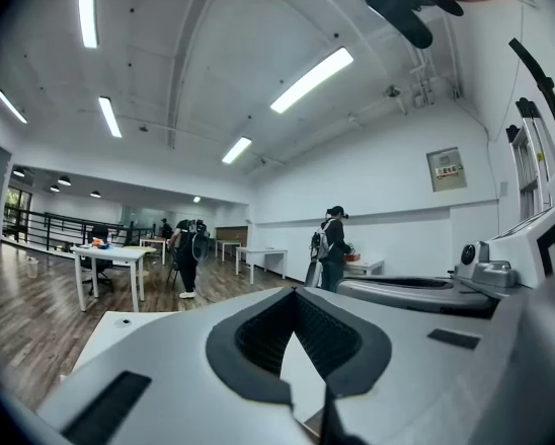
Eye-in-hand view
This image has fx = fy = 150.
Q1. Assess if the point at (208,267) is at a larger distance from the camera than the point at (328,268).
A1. yes

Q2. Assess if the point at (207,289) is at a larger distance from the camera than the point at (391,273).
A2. yes

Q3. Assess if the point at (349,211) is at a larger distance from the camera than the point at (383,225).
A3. yes

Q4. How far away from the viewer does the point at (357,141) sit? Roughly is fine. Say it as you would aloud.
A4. two hundred twenty-seven centimetres

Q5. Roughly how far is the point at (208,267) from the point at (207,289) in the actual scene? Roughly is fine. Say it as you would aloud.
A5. one hundred eighty-six centimetres

